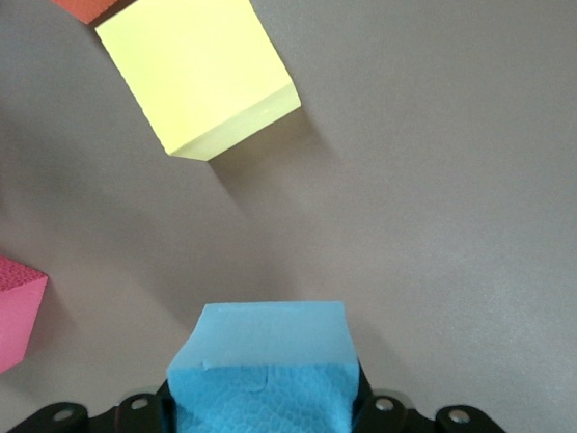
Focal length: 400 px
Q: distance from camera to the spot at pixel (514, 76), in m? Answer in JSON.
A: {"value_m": 0.211}
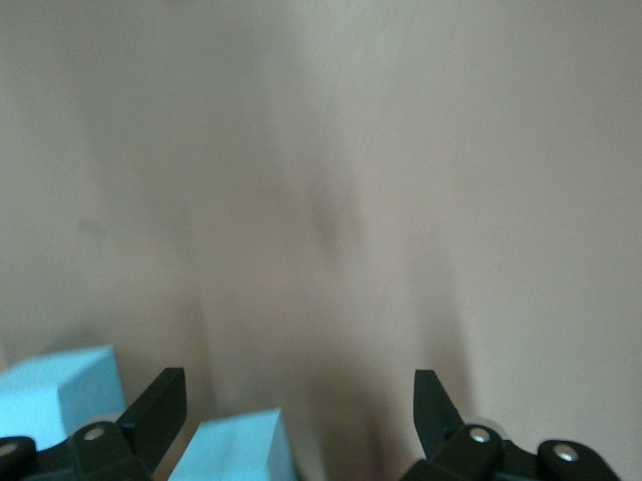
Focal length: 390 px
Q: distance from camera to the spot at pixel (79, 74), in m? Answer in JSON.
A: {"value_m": 0.250}
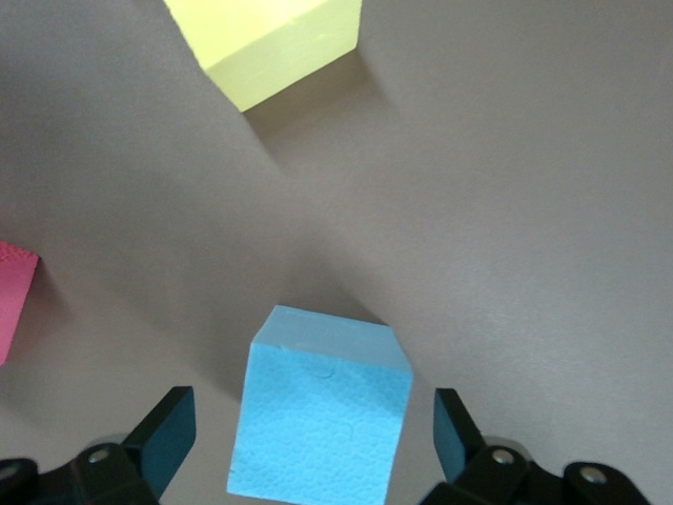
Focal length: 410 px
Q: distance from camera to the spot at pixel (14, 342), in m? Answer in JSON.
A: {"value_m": 0.206}
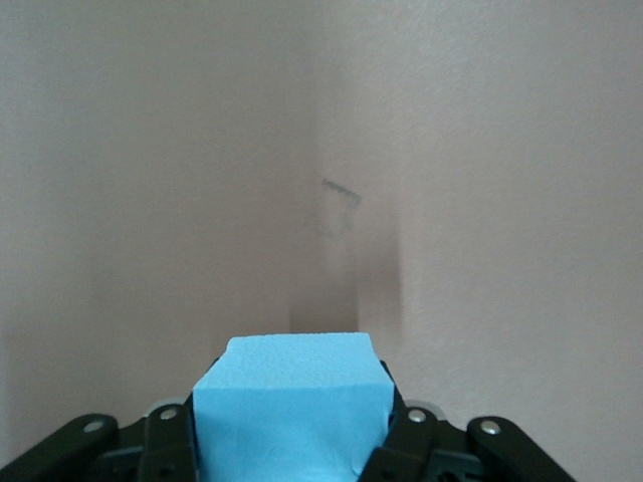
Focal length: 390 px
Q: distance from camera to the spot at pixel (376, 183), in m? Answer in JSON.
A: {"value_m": 0.181}
